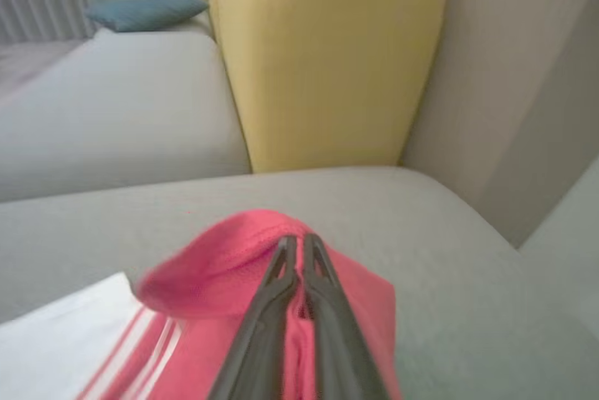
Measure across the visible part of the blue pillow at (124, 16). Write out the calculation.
Physical size ≈ 51.2 cm
Edge pixels: (86, 16), (194, 16)
Size in pixels = 194 − 86 = 108 px
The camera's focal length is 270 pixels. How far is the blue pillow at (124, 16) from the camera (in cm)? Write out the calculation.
Distance from the camera = focal length × physical size / size in pixels = 270 × 51.2 / 108 = 128.0 cm
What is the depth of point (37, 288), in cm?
22.7
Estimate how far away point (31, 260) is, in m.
0.250
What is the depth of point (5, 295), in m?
0.220
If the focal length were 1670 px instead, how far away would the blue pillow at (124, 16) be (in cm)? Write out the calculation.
Distance from the camera = focal length × physical size / size in pixels = 1670 × 51.2 / 108 = 791.7 cm
